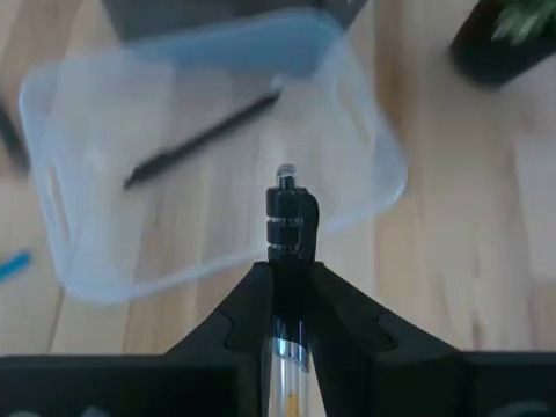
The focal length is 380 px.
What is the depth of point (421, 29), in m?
0.36
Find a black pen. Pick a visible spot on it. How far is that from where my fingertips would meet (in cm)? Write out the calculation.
Where the fingertips would meet: at (287, 275), depth: about 10.9 cm
Black pen: at (155, 163), depth: about 28.4 cm
Forward = object depth - fingertip depth = 28.4 - 10.9 = 17.5 cm
Right of the fingertips: about -8.3 cm
Down from the fingertips: about -5.4 cm
Distance = sqrt(forward^2 + right^2 + down^2) = sqrt(17.5^2 + (-8.3)^2 + (-5.4)^2) = 20.1 cm
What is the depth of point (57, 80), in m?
0.29
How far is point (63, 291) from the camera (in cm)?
25.1
